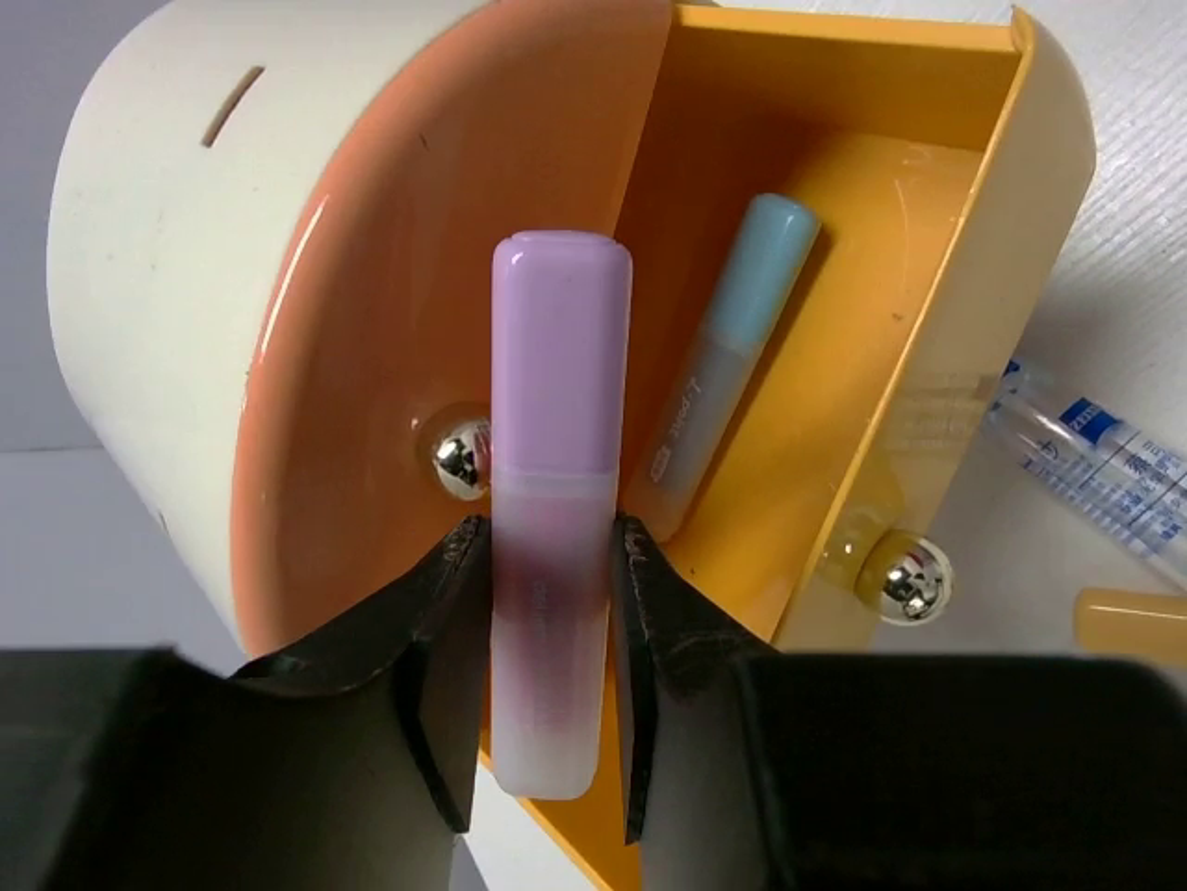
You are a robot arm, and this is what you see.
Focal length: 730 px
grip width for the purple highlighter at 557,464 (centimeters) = 2.3
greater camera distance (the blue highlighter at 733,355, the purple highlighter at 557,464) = blue highlighter
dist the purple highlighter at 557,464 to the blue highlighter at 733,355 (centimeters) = 11.2
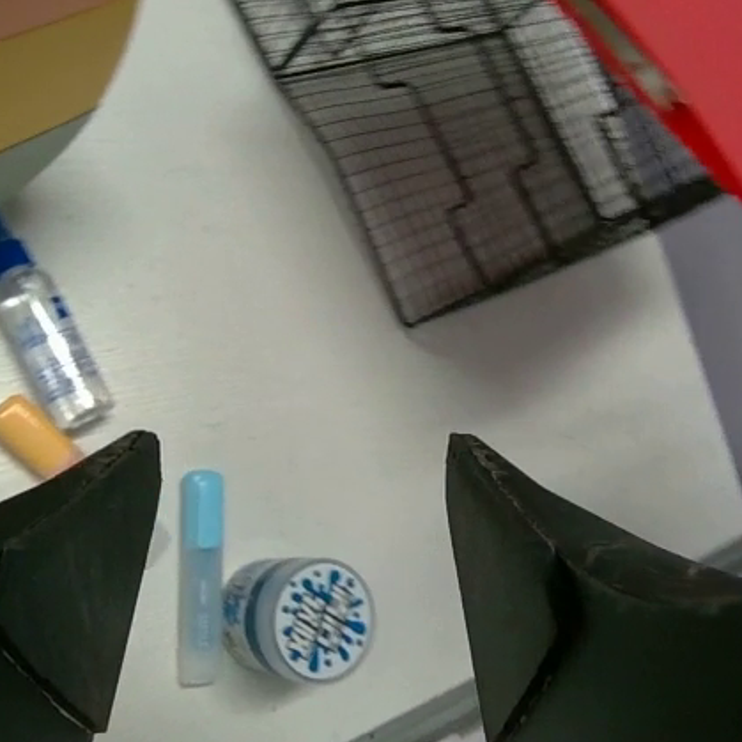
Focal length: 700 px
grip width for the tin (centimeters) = 8.3
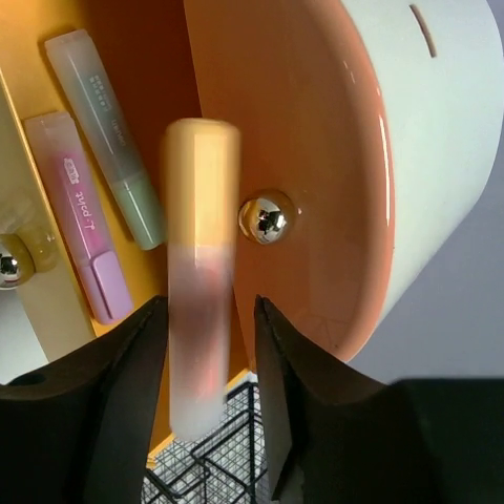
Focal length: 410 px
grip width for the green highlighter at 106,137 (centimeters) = 2.2
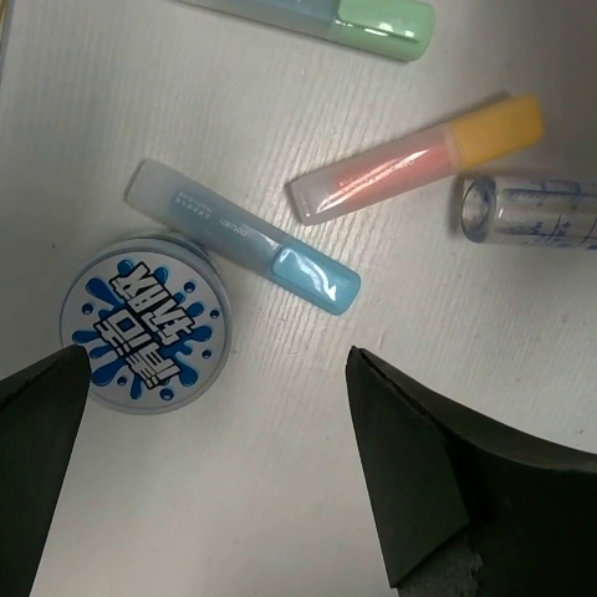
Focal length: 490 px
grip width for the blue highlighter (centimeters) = 2.4
